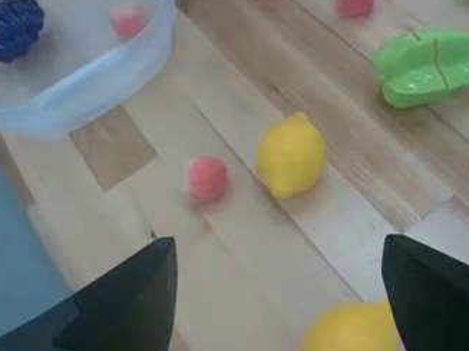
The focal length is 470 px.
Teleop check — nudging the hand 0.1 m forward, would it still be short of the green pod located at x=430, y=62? Yes
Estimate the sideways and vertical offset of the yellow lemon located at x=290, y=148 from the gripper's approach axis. Right by 0.020 m / down by 0.027 m
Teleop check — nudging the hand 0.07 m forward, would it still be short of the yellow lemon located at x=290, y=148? Yes
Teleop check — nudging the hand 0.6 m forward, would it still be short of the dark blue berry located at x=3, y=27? No
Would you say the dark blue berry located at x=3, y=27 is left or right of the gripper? Left
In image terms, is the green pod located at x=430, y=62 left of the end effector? No
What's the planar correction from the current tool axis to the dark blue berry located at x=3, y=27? Left by 0.192 m / up by 0.035 m
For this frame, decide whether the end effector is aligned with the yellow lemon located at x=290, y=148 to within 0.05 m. Yes
